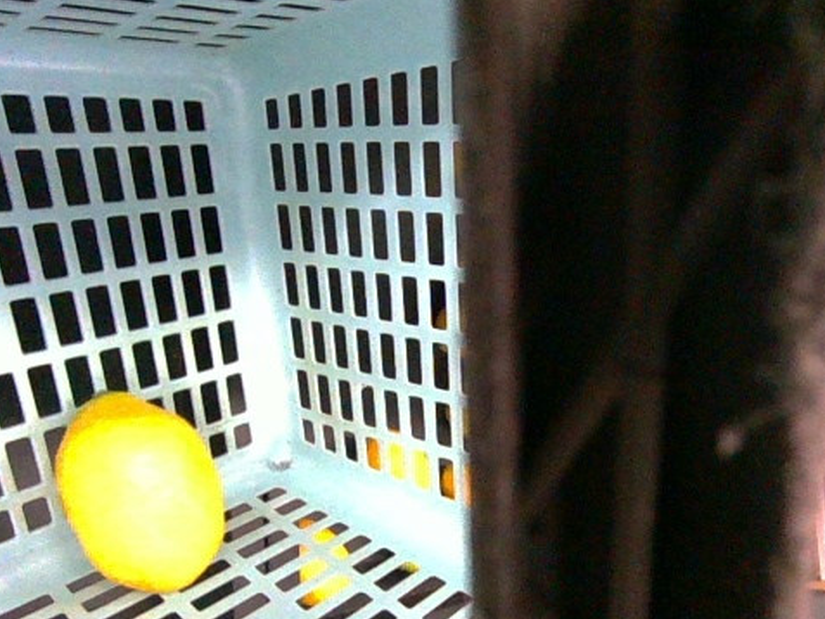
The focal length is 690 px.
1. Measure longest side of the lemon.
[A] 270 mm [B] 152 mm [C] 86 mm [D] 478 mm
C
